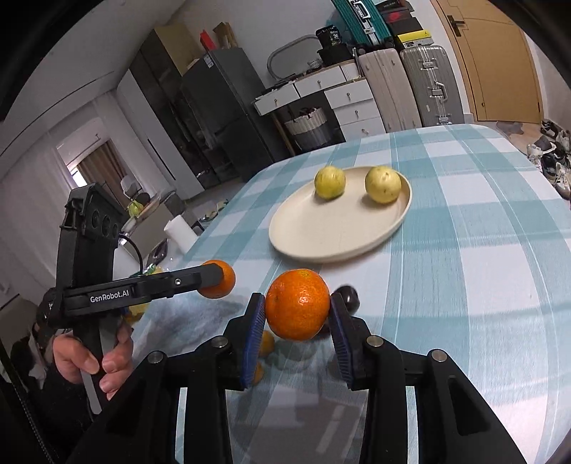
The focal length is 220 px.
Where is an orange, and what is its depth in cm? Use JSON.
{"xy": [298, 297], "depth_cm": 10.6}
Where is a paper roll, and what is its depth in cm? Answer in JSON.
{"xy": [177, 229], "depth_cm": 60.3}
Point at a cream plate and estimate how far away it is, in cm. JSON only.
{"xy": [314, 229], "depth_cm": 29.6}
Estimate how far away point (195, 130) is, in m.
2.128
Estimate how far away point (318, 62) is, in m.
1.346
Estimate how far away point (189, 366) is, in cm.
6.7
